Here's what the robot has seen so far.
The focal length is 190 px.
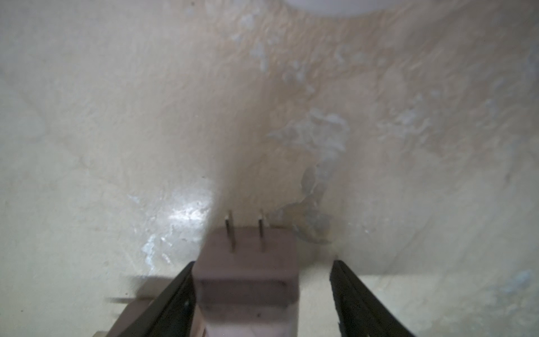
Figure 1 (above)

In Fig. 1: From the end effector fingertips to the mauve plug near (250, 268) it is 2.7 cm.
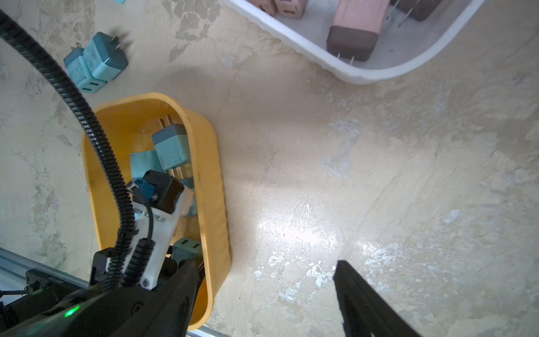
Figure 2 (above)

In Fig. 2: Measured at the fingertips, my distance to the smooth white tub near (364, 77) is 13.3 cm.
